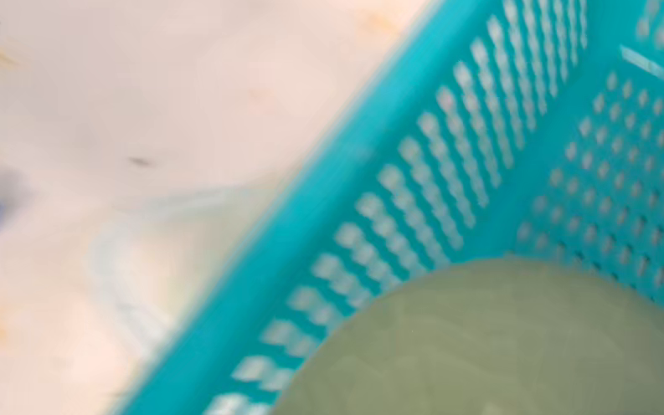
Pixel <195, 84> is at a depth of 329 mm.
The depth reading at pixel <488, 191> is 252 mm.
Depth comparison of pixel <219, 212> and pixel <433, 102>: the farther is pixel <219, 212>.
